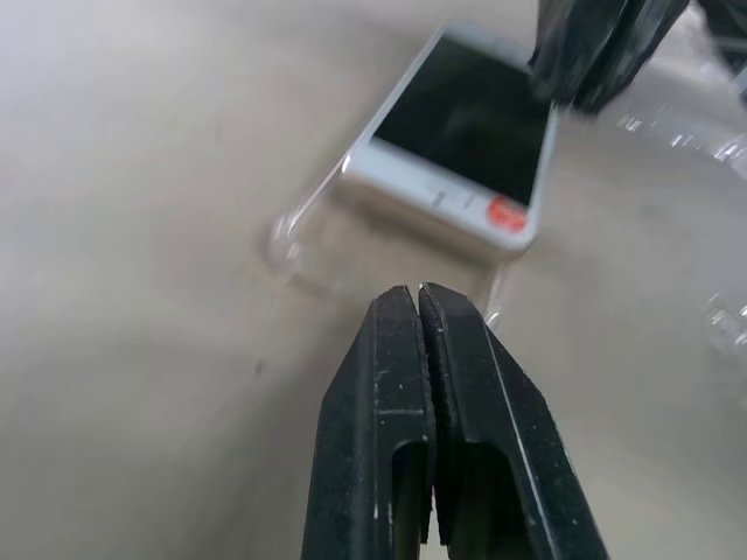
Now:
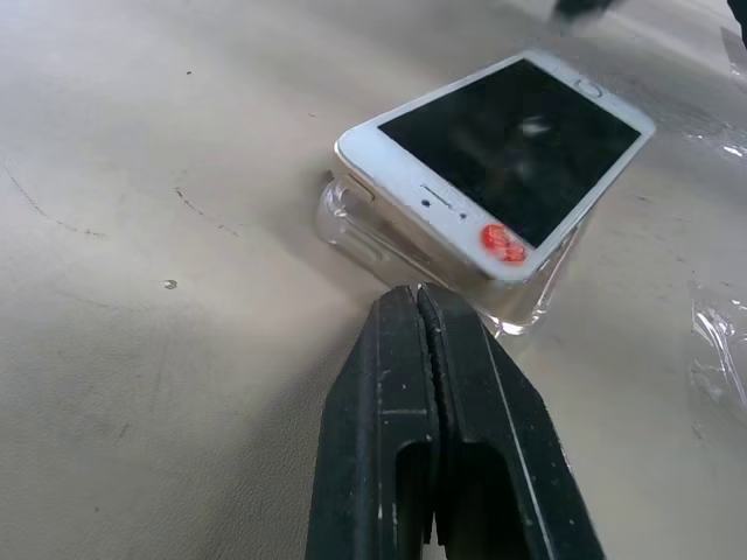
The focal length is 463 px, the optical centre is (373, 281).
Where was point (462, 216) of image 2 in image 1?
moved
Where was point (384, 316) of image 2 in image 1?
on the gripper
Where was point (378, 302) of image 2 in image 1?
on the gripper
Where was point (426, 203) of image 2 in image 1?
moved
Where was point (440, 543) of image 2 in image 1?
on the gripper
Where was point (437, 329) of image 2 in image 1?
on the gripper
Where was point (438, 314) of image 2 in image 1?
on the gripper
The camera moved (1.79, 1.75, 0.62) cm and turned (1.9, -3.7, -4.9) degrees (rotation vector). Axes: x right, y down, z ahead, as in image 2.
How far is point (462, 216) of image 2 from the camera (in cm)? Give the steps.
In image 1: it moved, so can't triangulate
Estimated depth ≈ 10.9 cm
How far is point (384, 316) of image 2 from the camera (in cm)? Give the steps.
In image 1: it moves with the camera, so can't triangulate
Estimated depth ≈ 8.1 cm
